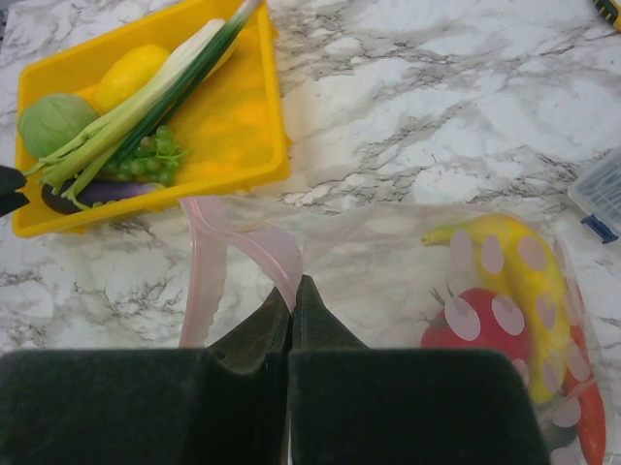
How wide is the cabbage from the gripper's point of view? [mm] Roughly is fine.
Probably around 87 millimeters.

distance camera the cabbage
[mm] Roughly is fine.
Close to 458 millimeters.

